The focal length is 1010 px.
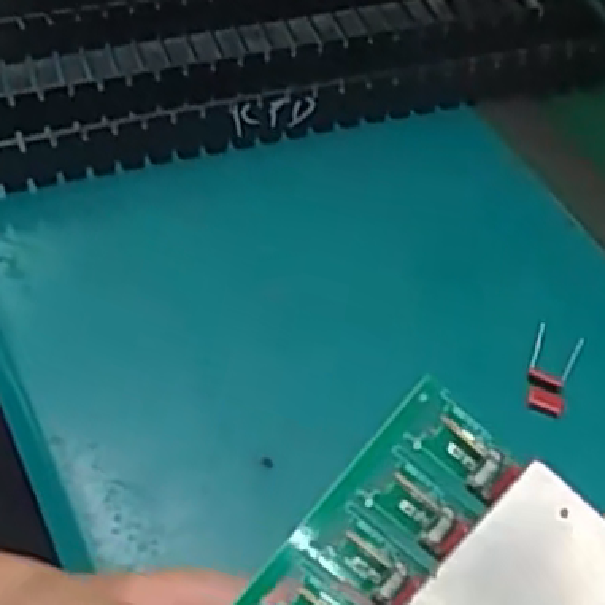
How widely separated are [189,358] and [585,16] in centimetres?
31.4

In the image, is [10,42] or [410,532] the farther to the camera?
[10,42]

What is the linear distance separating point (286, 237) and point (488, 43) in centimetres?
16.8

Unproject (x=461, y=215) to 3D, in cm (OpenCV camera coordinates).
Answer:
(8.5, -4.7, 54.0)

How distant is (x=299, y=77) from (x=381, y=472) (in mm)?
354

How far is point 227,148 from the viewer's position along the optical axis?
54.5cm

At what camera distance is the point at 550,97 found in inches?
23.18

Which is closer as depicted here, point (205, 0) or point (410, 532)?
point (410, 532)

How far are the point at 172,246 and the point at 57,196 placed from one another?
65 millimetres

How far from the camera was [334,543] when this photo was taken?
0.232 metres

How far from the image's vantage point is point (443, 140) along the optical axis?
563 millimetres

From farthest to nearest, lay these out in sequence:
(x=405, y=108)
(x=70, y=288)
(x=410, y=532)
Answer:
(x=405, y=108) > (x=70, y=288) > (x=410, y=532)

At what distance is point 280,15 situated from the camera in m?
0.597

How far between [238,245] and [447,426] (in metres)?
0.313

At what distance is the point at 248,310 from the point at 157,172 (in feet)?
0.297

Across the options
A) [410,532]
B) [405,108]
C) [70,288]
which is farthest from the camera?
[405,108]

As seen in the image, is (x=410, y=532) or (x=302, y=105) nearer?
(x=410, y=532)

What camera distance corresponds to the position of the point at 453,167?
1.822ft

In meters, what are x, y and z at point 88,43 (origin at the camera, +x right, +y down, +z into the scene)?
(-0.123, -0.149, 0.571)

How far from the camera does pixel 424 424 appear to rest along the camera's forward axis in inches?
9.10

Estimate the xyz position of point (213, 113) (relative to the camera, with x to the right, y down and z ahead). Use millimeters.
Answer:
(-46, -98, 520)

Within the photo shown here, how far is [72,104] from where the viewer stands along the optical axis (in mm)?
521

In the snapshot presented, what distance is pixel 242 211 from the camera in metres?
0.539
